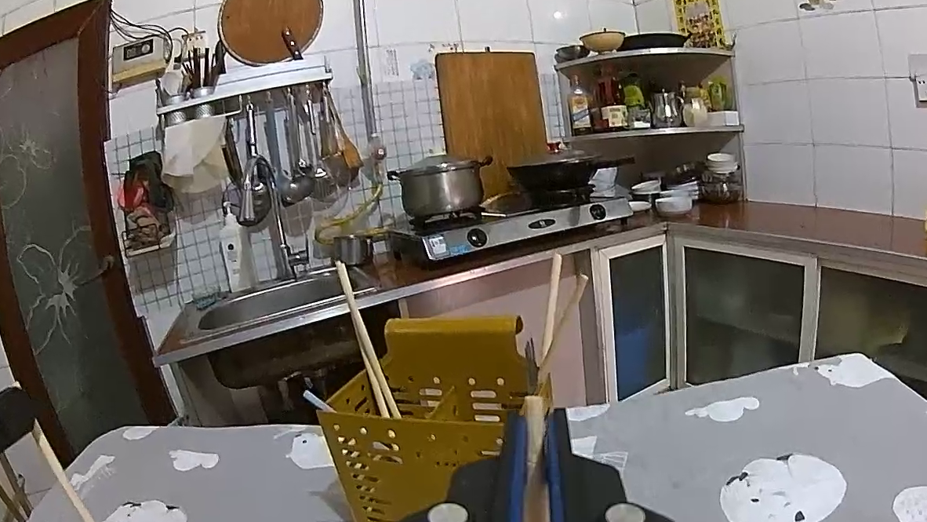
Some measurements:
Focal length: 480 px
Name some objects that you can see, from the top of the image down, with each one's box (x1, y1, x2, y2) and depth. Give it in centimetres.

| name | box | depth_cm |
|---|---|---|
| rectangular wooden cutting board | [435, 51, 547, 197] | 173.9 |
| glass jar | [681, 87, 710, 127] | 172.8 |
| metal ladle | [279, 90, 314, 206] | 134.8 |
| black wok | [507, 149, 634, 194] | 149.8 |
| stainless steel pot | [387, 154, 493, 218] | 132.1 |
| glass jar | [700, 170, 743, 204] | 183.3 |
| silver gas stove | [388, 193, 634, 262] | 133.8 |
| stainless steel pot | [330, 234, 373, 266] | 146.1 |
| stainless steel sink | [197, 268, 375, 331] | 116.5 |

